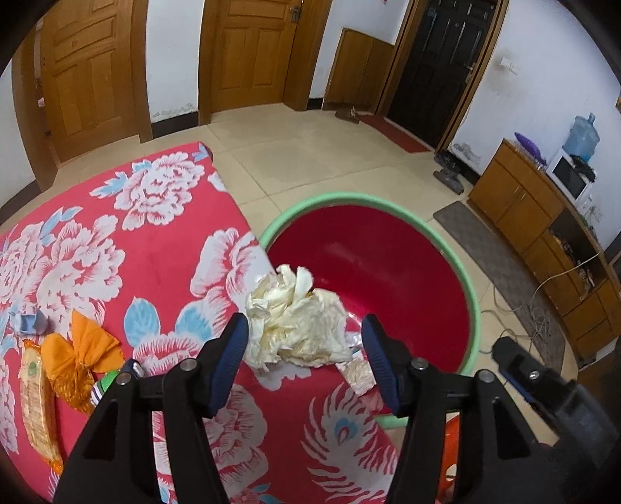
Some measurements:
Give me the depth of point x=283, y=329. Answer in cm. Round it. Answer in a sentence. Point x=283, y=329 sits 13 centimetres from the camera.
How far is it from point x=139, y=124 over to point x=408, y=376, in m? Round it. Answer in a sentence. A string stretched from point x=139, y=124 to point x=408, y=376 would measure 1.82 metres.
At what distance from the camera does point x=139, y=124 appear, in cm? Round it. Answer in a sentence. Point x=139, y=124 appears at a camera distance of 112 centimetres.
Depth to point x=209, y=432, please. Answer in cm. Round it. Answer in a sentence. Relative to the camera, point x=209, y=432 sits at a depth of 11 centimetres.
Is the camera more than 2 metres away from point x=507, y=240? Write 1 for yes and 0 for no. 0
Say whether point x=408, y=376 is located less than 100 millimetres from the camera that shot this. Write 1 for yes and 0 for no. 1
